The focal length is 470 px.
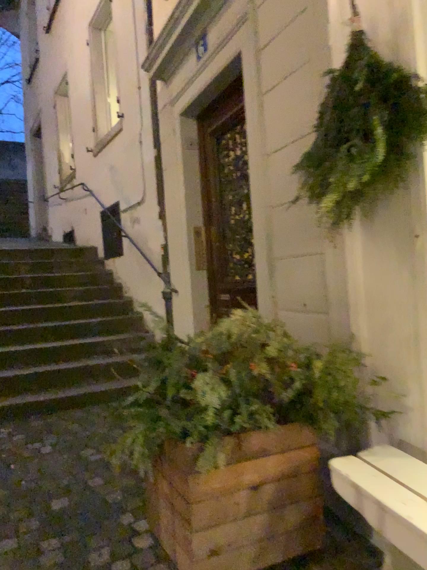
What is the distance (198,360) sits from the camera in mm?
1642

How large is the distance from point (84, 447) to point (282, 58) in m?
2.42

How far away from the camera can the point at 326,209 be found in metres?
1.63

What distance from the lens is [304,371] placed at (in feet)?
5.59

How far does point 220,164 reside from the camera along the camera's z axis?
3301 mm

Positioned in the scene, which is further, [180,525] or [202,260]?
[202,260]

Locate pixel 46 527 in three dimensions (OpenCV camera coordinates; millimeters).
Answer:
(-733, 1098, 2098)

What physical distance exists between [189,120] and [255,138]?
4.28 feet

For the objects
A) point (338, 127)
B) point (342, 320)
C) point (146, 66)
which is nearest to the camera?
point (338, 127)

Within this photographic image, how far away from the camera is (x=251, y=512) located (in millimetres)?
1652

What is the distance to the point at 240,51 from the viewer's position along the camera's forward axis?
258cm

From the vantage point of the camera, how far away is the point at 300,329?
226cm

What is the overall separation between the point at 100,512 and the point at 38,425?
134 cm

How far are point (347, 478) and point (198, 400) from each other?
0.53 metres

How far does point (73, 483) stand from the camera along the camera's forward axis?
2471 millimetres

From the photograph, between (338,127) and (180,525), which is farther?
(338,127)

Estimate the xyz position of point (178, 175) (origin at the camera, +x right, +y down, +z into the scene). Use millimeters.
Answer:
(-272, -808, 3736)

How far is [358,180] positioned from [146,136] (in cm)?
290

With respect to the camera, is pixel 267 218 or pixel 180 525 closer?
pixel 180 525

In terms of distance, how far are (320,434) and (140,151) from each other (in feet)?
11.0

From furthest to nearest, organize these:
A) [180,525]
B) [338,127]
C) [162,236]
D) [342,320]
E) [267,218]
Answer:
[162,236], [267,218], [342,320], [338,127], [180,525]

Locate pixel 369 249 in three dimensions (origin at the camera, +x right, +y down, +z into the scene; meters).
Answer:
(0.59, -0.11, 1.79)

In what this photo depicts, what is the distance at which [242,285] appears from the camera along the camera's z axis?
129 inches
